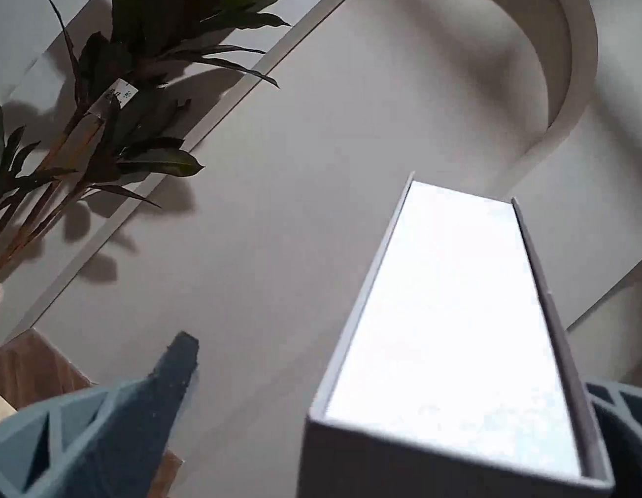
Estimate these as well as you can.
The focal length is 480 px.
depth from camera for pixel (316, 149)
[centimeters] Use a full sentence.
Looking through the camera, pixel (316, 149) is about 161.2 cm away.
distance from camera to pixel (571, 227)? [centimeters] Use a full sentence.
In this image, the depth of pixel (571, 227) is roughly 142.9 cm.
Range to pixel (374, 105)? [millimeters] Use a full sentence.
The range from the camera to pixel (374, 105) is 1567 mm.
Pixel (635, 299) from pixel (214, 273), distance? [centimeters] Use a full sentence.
The estimated distance from pixel (214, 273) to pixel (635, 299) is 158.3 cm.
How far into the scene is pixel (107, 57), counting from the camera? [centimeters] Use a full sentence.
From where the picture was taken, pixel (107, 57) is about 115.9 cm away.
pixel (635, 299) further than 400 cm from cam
No
